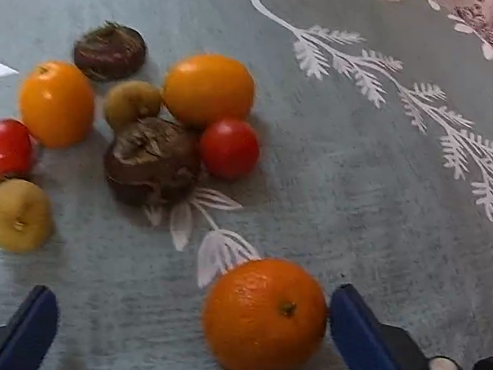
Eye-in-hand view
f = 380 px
From the camera's viewpoint, the closer of the small dull yellowish fruit near (20,219) and the smaller tomato near (230,147) is the small dull yellowish fruit.
